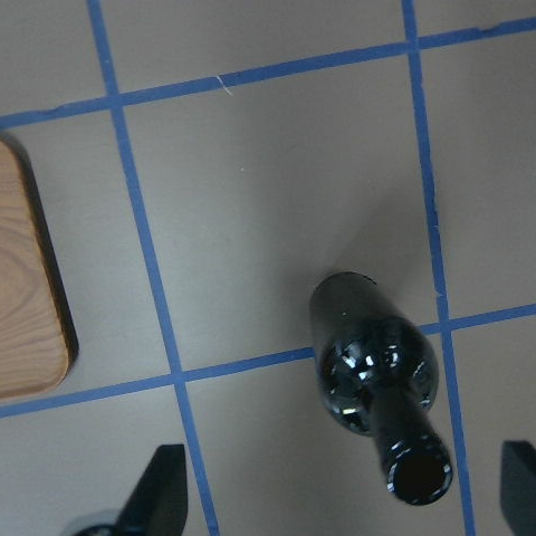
the wooden tray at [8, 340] left/right of gripper: left
the wooden tray forward separation from the gripper tips along the gripper's axis (centimetres): 28
